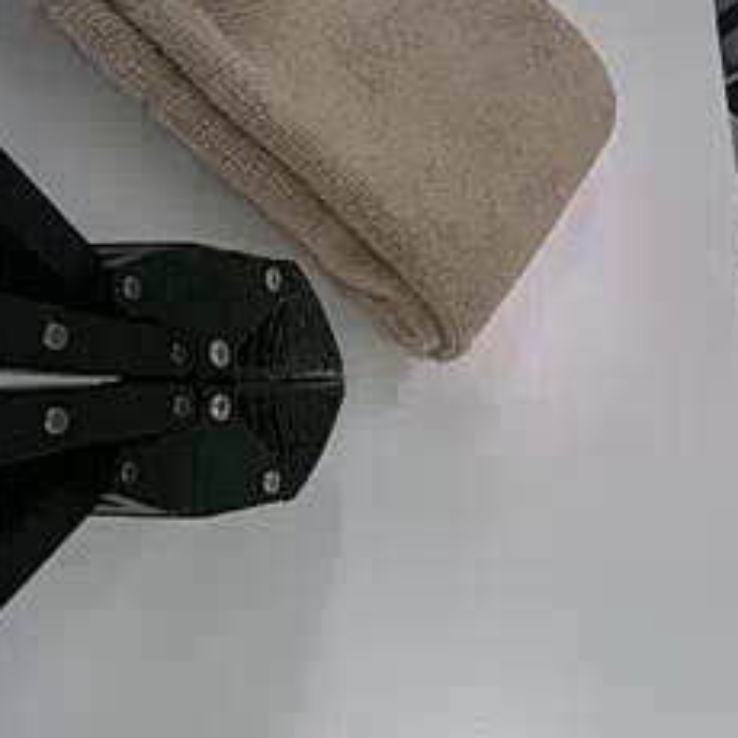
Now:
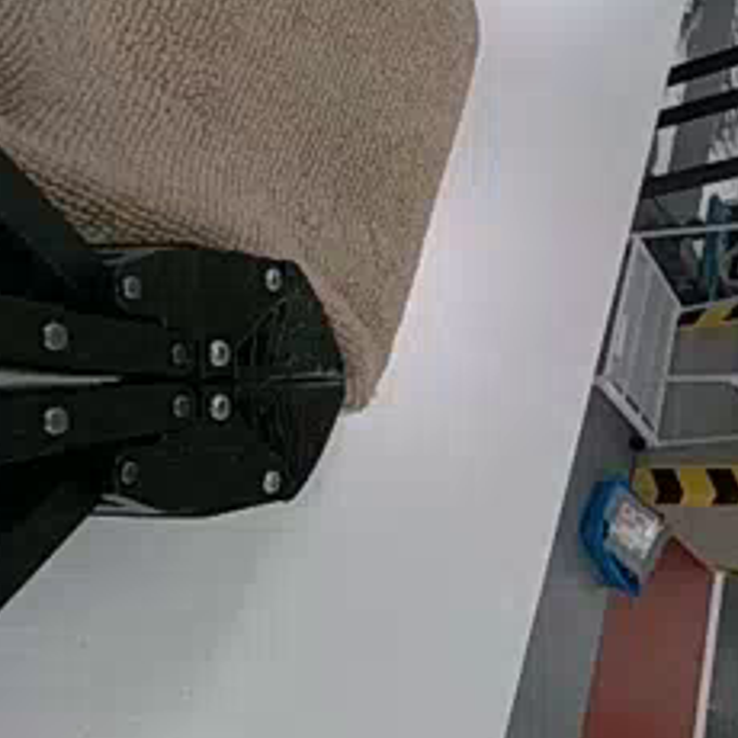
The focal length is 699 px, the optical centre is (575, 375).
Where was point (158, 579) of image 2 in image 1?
[526, 310]
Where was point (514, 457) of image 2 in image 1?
[698, 220]
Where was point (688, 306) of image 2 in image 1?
out of view
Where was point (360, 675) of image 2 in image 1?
[657, 371]
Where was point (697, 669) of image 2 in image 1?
out of view
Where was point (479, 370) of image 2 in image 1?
[650, 161]
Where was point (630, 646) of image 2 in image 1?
out of view
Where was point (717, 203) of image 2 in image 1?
out of view
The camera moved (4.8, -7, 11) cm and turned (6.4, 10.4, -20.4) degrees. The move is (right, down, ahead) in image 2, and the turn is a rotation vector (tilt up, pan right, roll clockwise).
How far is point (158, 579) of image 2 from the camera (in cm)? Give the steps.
Same point in image 1: (526, 310)
Lens distortion: small
With the camera's turn undone = (526, 310) rotated by (-6.4, -10.4, 20.4) degrees = (411, 350)
Parallax in x = 411 - 158 = 253 px
Pixels from centre = 411 - 575 = -164 px
Depth = (focal length * move right - pixels from centre * move ahead) / parallax = (699 * 4.8 - (-164) * 11) / 253 = (3355.2 - (-1804)) / 253 = 5159.2 / 253 = 20.4 cm
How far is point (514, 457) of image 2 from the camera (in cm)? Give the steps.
Same point in image 1: (698, 220)
Lens distortion: small
With the camera's turn undone = (698, 220) rotated by (-6.4, -10.4, 20.4) degrees = (602, 330)
Parallax in y = 330 - 457 = -127 px
Pixels from centre = 330 - 375 = -45 px
Depth = (focal length * move down - pixels from centre * move ahead) / parallax = (699 * (-7) - (-45) * 11) / (-127) = (-4893 - (-495)) / (-127) = -4398 / (-127) = 34.6 cm
